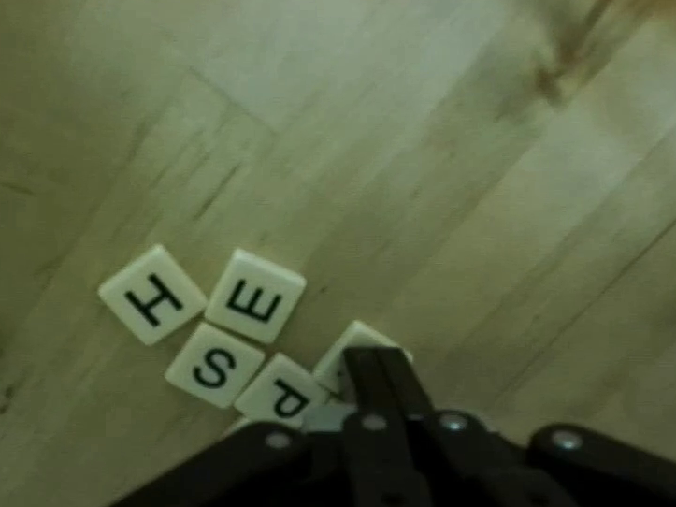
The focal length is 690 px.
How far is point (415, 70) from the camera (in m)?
0.143
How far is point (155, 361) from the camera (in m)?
0.172
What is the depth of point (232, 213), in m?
0.155
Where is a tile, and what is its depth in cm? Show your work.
Pixel: (151, 293)
Edges: (127, 265), (177, 328)
Size in pixels = √((177 − 127)² + (328 − 265)²) = 80 px
Real size ≈ 1.9 cm
Distance from the camera = focal length × real size / size in pixels = 690 × 1.9 / 80 = 16.4 cm
